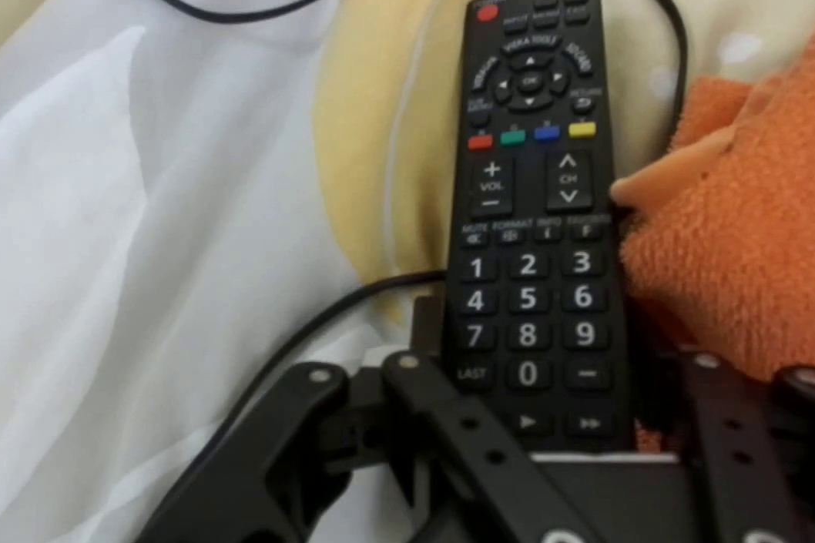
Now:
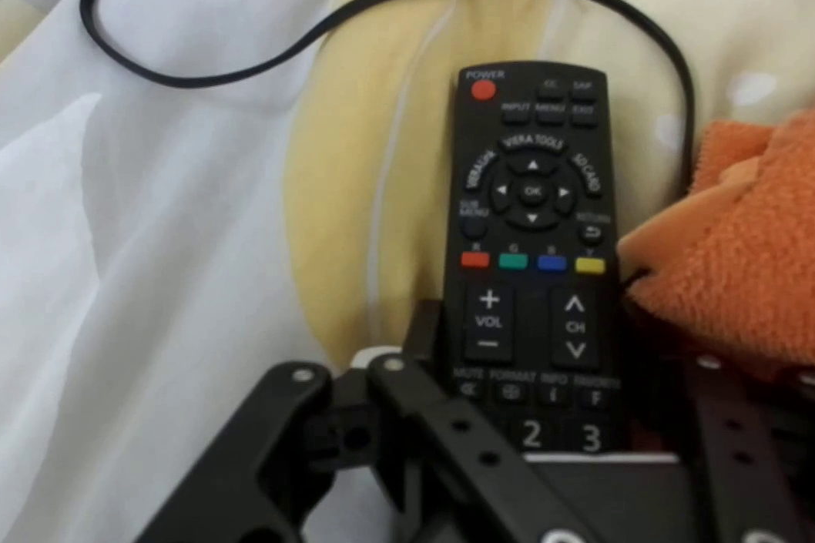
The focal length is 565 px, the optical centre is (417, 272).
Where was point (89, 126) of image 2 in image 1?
[134, 57]
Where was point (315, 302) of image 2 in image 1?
[340, 218]
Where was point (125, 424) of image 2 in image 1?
[174, 316]
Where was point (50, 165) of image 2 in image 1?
[100, 92]
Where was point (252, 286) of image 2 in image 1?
[283, 205]
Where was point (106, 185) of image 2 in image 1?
[151, 111]
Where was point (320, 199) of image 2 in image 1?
[346, 128]
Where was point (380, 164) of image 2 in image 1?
[400, 100]
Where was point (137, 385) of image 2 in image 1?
[183, 285]
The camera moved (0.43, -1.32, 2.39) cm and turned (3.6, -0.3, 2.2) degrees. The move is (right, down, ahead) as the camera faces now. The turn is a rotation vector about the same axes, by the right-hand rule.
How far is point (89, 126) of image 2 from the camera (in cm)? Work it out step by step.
In image 1: (134, 57)
Lens distortion: small
Corrected for the turn = (134, 57) rotated by (-3.6, 0.3, -2.2) degrees = (136, 108)
Disparity in x = 136 − 89 = 47 px
Pixels from centre = 136 − 417 = -281 px
Depth = (focal length × move right − pixels from centre × move ahead) / disparity = (565 × 0.43 − (-281) × 2.39) / 47 = (242.95 − (-671.59)) / 47 = 914.54 / 47 = 19.5 cm
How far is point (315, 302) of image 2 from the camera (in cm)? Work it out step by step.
In image 1: (340, 218)
Lens distortion: small
Corrected for the turn = (340, 218) rotated by (-3.6, 0.3, -2.2) degrees = (342, 257)
Disparity in y = 257 − 302 = -45 px
Pixels from centre = 257 − 272 = -15 px
Depth = (focal length × move down − pixels from centre × move ahead) / disparity = (565 × (-1.32) − (-15) × 2.39) / (-45) = (-745.8 − (-35.85)) / (-45) = -709.95 / (-45) = 15.8 cm
